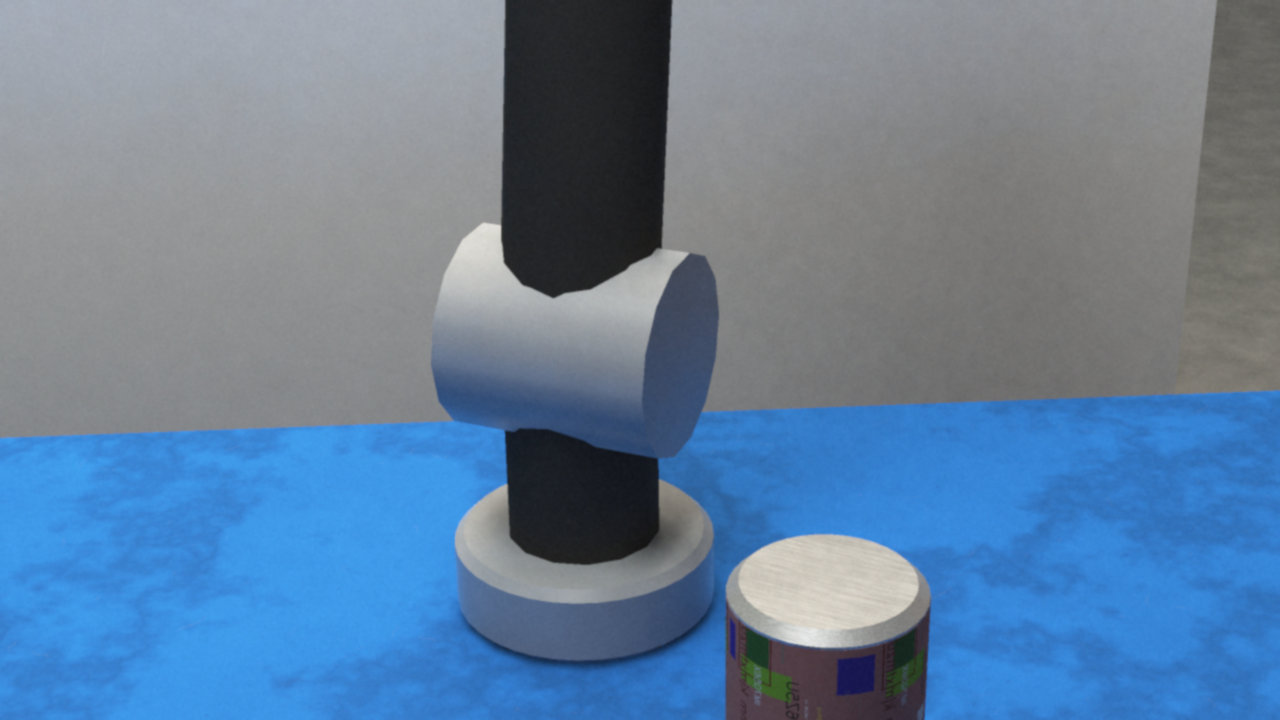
From where this photo was taken, how far away is the spot at pixel (399, 317) in centimeters?
133 cm
Compare the depth of the spot at pixel (1256, 301) and the spot at pixel (96, 33); which is closer to the camera?
the spot at pixel (96, 33)
Kindly provide the distance between the spot at pixel (546, 570) and the spot at pixel (718, 657). Measure in centimeters.
8 cm
What's the distance to the spot at pixel (546, 570) from the camera position in centimeters?
85 cm
